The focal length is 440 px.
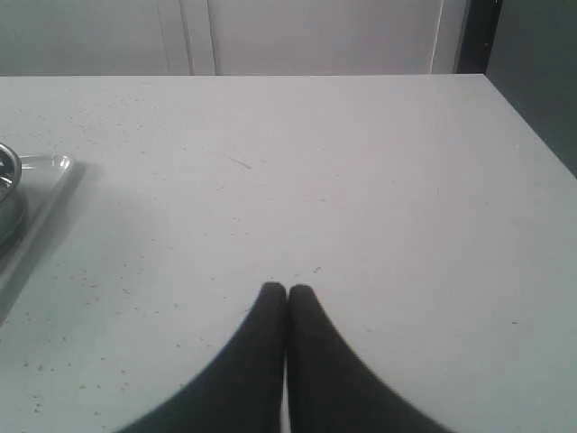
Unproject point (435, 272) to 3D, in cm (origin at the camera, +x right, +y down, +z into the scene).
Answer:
(11.9, 6.1, 35.9)

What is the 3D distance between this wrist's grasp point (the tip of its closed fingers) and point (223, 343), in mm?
207

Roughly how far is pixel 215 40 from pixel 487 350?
72.6 centimetres

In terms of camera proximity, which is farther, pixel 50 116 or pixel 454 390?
pixel 50 116

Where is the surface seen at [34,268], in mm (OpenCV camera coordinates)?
(-211, 59, 375)

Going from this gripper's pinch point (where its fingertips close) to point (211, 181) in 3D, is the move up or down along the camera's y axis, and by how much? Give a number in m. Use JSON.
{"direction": "up", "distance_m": 0.048}

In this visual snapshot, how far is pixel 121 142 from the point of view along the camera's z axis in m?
0.55

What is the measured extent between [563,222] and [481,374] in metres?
0.19

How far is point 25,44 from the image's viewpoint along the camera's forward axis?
2.742 feet

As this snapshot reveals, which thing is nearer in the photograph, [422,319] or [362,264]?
[422,319]

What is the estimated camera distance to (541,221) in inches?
16.00

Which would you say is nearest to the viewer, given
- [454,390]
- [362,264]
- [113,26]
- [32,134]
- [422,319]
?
[454,390]

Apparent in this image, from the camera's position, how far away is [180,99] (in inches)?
25.38

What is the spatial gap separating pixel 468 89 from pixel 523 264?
35.6 centimetres

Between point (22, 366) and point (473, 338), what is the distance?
1.005 ft

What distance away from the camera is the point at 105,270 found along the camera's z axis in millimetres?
371

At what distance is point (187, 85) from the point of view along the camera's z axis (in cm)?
68.8

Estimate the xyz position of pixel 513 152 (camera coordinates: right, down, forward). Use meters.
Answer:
(0.254, -0.050, 0.503)

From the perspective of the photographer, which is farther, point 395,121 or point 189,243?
point 395,121

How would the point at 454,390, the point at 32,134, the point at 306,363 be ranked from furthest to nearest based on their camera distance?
the point at 32,134
the point at 454,390
the point at 306,363

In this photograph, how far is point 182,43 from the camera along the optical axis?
839 millimetres

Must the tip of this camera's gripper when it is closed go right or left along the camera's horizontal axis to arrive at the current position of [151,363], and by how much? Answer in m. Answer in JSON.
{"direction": "left", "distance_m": 0.090}

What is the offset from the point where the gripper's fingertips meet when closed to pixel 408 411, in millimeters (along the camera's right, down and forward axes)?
(18, -1, -57)

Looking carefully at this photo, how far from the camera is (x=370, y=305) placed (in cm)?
33.4

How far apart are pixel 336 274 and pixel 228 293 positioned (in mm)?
88

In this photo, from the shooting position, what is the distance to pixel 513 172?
1.542 ft

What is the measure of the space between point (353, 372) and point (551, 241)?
14.81 inches
